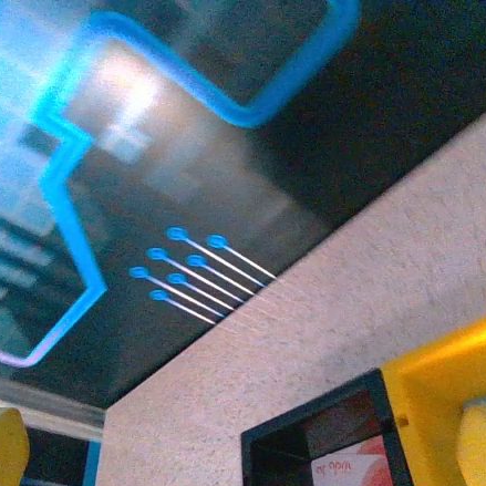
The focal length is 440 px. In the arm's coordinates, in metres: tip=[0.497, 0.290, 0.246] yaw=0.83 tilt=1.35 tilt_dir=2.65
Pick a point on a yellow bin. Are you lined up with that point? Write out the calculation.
Yellow bin: at (482, 354)
Where the gripper would land if lowered vertically: right of the image
Error right in the image ≈ 0.008 m, ignoring height (the point only appears left of the landing spot because of the viewpoint)
Error up in the image ≈ 0.085 m
Image right, in the arm's axes = (cos(yaw), sin(yaw)) = (cos(0.83), sin(0.83)) = (0.675, 0.738)
Image up, in the arm's axes = (-sin(yaw), cos(yaw)) = (-0.738, 0.675)
Move = error right × image right + error up × image up = 0.008 × (0.675, 0.738) + 0.085 × (-0.738, 0.675) = (-0.057, 0.063) m
Goal = tip + move = (0.497, 0.290) + (-0.057, 0.063) = (0.440, 0.353) m
Distance to move = √((-0.057)² + 0.063²) = 0.085 m
Lined up (within 0.02 m)? 0.085 ≥ 0.02, so no
